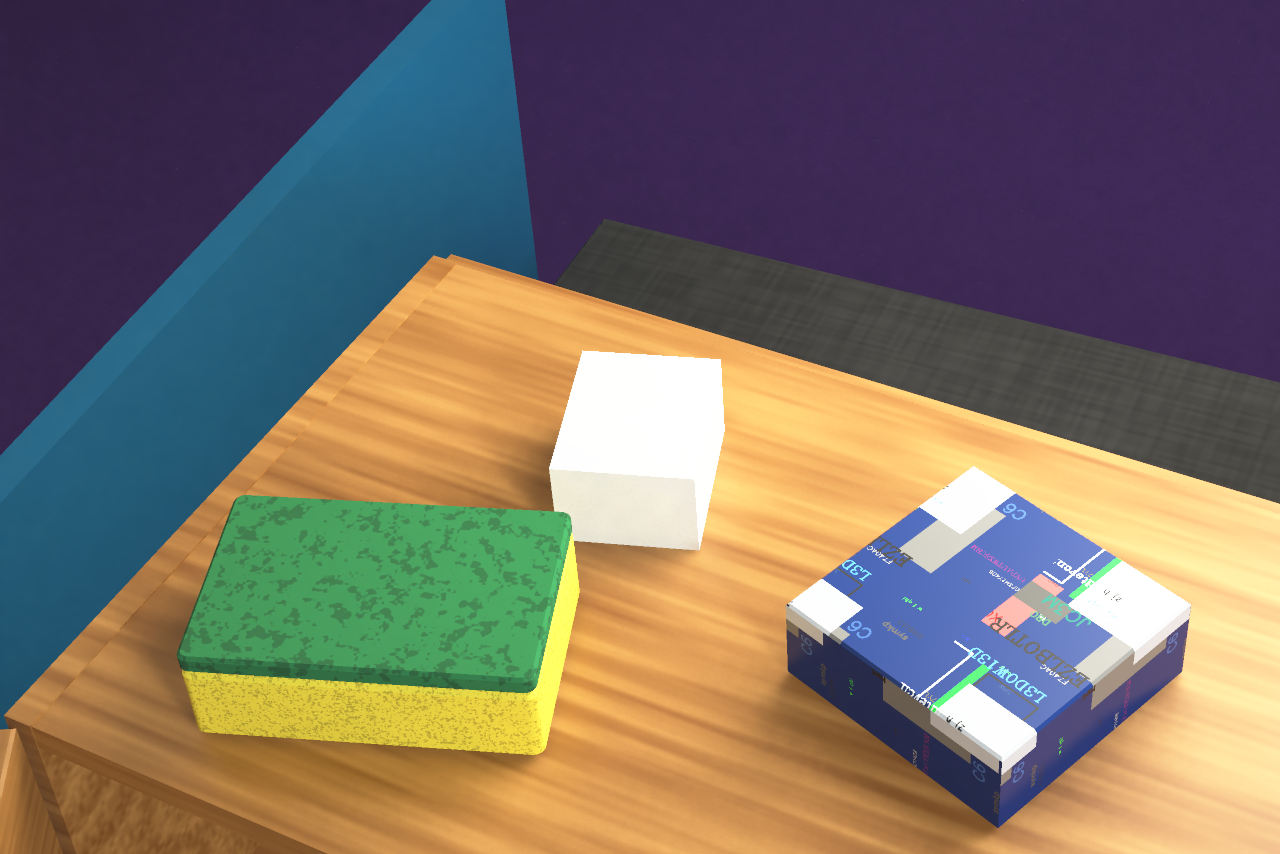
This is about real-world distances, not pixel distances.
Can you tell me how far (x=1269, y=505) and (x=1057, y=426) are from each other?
637 mm

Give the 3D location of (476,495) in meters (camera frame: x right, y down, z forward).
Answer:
(-0.049, 0.021, 0.712)

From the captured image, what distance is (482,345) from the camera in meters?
0.763

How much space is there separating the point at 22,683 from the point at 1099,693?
26.66 inches

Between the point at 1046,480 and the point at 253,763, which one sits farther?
the point at 1046,480

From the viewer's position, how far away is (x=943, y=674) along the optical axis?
61.0 cm

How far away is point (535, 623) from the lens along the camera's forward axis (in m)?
0.627

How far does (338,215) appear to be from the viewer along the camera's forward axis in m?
1.305

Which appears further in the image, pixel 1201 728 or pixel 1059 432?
pixel 1059 432

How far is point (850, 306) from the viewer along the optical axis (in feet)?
4.625

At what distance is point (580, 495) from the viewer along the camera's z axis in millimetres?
681

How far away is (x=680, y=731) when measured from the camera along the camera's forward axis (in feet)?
2.095

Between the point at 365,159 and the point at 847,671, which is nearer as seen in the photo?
the point at 847,671

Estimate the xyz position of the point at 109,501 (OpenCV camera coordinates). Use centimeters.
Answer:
(-26.3, 3.7, 117.0)

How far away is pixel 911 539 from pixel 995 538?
0.023m

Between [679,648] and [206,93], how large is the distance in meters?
2.716

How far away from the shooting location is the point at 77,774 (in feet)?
2.237
